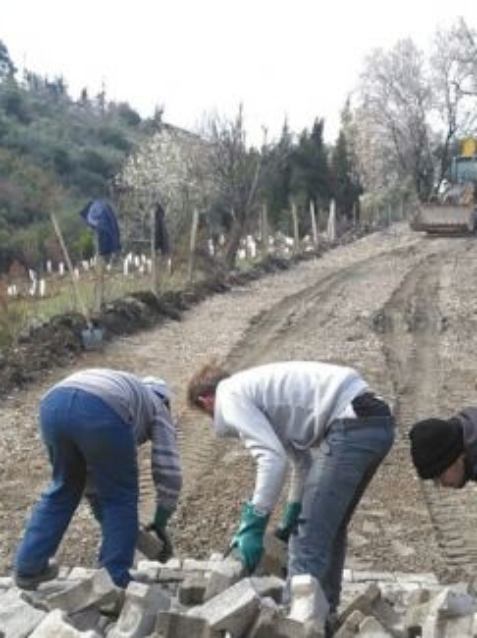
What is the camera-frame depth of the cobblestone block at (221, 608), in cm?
317.8
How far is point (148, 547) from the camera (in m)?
4.309
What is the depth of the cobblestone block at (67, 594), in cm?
351.6
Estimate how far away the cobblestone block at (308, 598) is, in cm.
325.8
